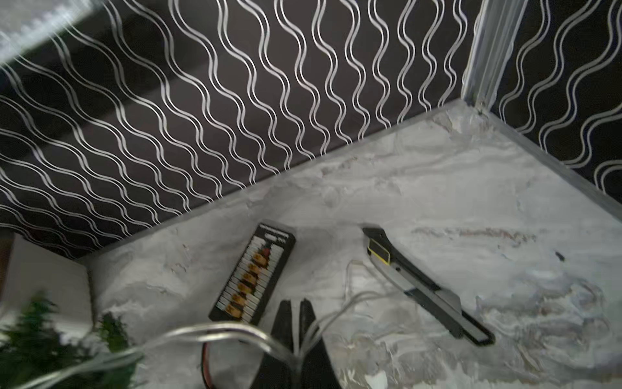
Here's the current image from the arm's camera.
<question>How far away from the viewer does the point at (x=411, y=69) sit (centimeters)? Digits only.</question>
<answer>37</answer>
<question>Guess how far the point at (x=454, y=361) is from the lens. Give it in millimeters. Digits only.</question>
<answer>212</answer>
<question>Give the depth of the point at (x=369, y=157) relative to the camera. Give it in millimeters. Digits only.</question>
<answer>394</answer>
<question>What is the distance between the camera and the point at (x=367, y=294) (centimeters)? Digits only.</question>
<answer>27</answer>
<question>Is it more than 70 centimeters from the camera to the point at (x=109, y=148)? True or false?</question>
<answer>false</answer>
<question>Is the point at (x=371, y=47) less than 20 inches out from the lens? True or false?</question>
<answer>true</answer>
